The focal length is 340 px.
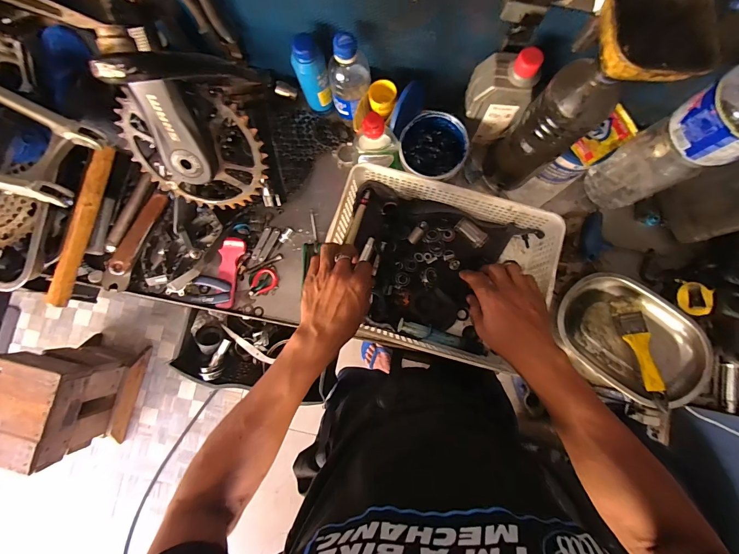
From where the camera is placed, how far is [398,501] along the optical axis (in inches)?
11.05

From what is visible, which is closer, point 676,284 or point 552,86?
point 552,86

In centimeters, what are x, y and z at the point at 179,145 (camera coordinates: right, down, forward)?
(-17.2, -11.9, 30.5)

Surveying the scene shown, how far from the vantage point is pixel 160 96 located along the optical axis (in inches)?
10.51

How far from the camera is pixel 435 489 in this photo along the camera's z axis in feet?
0.95

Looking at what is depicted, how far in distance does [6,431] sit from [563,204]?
1.60m

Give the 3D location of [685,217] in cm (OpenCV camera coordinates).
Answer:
(50.0, -9.4, 53.4)

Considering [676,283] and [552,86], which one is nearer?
[552,86]

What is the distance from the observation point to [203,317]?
2.118 feet

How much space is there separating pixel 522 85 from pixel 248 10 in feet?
1.29

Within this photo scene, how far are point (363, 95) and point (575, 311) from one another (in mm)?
483

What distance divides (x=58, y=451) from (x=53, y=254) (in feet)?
3.02

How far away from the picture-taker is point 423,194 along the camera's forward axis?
55.0 centimetres

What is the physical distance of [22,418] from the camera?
1.02 m

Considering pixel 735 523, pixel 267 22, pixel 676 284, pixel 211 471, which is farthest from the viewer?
pixel 735 523

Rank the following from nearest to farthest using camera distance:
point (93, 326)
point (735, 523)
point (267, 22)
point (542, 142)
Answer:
point (542, 142) → point (267, 22) → point (735, 523) → point (93, 326)

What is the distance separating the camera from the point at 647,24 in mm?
300

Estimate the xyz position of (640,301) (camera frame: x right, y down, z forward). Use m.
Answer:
(0.432, 0.039, 0.539)

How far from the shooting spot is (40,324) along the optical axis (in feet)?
4.75

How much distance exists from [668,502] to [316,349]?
1.286 feet

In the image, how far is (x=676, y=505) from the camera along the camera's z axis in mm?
334

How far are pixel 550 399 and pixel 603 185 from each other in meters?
0.38
